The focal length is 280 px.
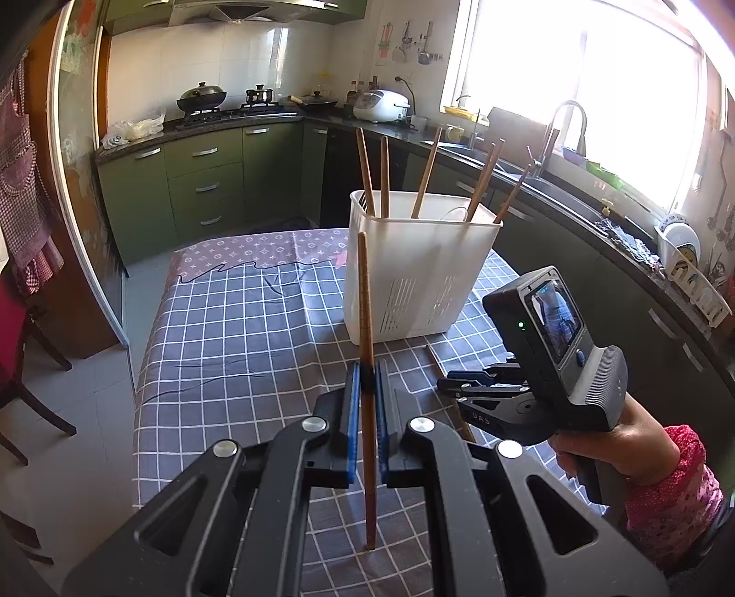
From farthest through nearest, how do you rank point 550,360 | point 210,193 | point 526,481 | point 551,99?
1. point 210,193
2. point 551,99
3. point 550,360
4. point 526,481

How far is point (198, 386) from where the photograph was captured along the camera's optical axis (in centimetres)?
24.2

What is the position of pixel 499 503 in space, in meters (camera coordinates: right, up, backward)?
(0.035, -0.052, -0.053)

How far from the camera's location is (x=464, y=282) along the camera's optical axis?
0.937ft

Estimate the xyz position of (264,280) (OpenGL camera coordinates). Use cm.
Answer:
(-14.1, 2.9, -37.6)

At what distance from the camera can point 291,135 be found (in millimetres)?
1491

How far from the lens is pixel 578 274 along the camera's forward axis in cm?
67.1

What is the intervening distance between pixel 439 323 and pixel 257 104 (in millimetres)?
1897

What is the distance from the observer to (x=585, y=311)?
2.239ft

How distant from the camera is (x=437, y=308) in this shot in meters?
0.304

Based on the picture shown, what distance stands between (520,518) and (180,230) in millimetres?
1850

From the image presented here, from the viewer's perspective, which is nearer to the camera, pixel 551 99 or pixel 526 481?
pixel 526 481

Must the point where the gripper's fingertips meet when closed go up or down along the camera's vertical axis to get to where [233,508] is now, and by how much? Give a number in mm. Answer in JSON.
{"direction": "down", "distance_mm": 18}

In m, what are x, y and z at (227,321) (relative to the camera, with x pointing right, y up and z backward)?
(-0.167, -0.025, -0.313)

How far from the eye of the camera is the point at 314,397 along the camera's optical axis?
259 millimetres

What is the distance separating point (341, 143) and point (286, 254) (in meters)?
1.142

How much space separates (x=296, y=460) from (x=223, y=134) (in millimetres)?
1687

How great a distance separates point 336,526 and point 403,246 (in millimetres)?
237

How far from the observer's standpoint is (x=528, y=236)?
77.1 cm

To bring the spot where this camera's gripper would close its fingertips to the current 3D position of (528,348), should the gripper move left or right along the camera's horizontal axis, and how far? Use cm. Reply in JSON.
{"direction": "right", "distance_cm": 10.0}

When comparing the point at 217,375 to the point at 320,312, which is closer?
the point at 217,375

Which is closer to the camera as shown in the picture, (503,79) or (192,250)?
(192,250)

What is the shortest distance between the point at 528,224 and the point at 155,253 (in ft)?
6.247

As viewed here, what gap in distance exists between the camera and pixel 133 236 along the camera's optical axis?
119.4cm

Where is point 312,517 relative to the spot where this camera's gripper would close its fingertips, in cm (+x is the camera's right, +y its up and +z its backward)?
(-4.2, -13.7, -4.2)

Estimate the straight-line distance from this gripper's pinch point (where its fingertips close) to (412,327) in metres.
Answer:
0.194

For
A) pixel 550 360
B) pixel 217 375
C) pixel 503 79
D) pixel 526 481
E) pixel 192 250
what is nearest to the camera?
pixel 526 481
